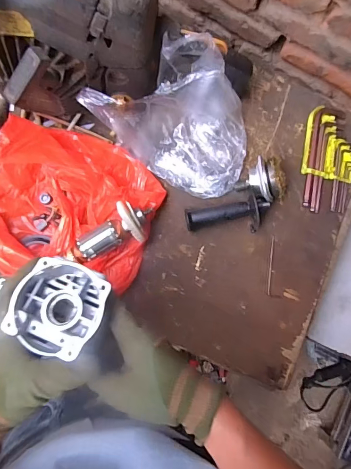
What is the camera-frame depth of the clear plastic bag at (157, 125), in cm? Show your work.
Edges: (160, 52), (241, 175)
True size across the view: about 20.5 cm
Size in pixels = sqrt((241 - 160)^2 + (175 - 52)^2) = 147 px
Focal length: about 350 px
Depth = focal length * true size / size in pixels = 350 * 20.5 / 147 = 48.8 cm
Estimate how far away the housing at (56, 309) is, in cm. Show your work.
Edges: (78, 263), (35, 354)
True size across the view: about 9.9 cm
Size in pixels = sqrt((78 - 35)^2 + (354 - 263)^2) = 101 px
Depth = focal length * true size / size in pixels = 350 * 9.9 / 101 = 34.3 cm
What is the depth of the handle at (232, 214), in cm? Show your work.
Edges: (184, 211), (266, 211)
True size across the view: about 12.4 cm
Size in pixels = 266 - 184 = 82 px
Depth = focal length * true size / size in pixels = 350 * 12.4 / 82 = 52.9 cm
